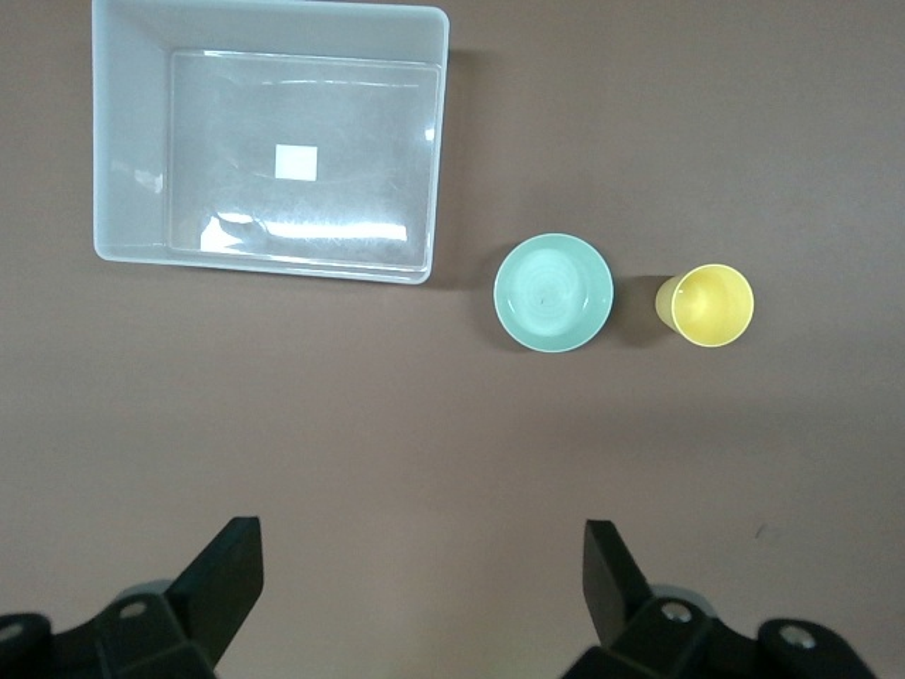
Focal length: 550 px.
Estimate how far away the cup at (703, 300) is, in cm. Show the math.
Actual size ~ 8.5 cm
Endpoints: (691, 269), (722, 345)
Size in pixels = sqrt((722 - 691)**2 + (345 - 269)**2) = 82 px
Depth = focal length * actual size / size in pixels = 550 * 8.5 / 82 = 57.0 cm
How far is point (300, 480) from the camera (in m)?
0.630
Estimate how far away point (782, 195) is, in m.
0.573
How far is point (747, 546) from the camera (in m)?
0.618
